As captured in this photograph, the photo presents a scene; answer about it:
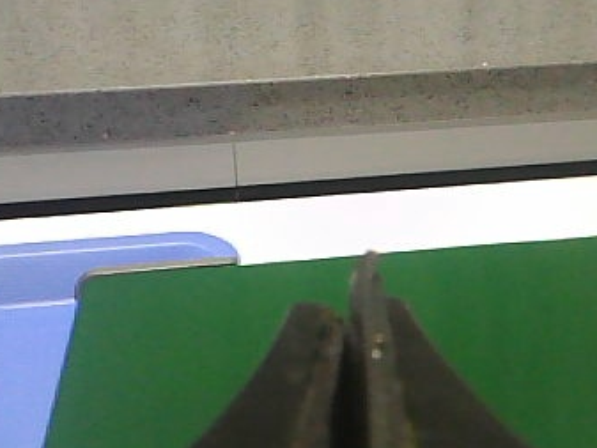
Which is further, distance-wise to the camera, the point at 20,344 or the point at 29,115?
the point at 29,115

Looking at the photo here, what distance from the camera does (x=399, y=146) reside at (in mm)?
617

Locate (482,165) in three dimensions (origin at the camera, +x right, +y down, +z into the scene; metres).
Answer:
(0.136, -0.043, 0.633)

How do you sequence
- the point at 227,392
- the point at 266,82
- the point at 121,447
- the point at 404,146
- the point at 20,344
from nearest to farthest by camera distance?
the point at 121,447, the point at 227,392, the point at 20,344, the point at 266,82, the point at 404,146

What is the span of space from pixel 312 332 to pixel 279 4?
24.90 inches

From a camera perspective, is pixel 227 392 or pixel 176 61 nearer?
pixel 227 392

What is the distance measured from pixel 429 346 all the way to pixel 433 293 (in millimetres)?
325

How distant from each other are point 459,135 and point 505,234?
8.2 centimetres

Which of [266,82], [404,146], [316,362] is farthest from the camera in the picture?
[404,146]

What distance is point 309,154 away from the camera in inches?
24.27

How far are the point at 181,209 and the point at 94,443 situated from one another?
11.30 inches

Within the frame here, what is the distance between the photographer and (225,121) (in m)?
0.591

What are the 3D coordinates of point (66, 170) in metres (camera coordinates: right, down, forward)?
(-0.160, -0.037, 0.611)

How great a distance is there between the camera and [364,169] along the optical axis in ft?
2.058

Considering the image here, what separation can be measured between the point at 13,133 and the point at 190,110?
117 mm

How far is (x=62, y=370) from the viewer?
38.9 cm

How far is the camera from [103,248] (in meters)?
0.534

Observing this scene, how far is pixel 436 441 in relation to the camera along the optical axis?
79mm

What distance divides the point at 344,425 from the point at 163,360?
11.66 inches

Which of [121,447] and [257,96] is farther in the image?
[257,96]

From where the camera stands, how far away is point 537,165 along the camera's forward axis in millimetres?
636

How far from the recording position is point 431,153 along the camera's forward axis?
2.039ft

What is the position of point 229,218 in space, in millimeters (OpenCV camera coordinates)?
(-48, -4, 613)
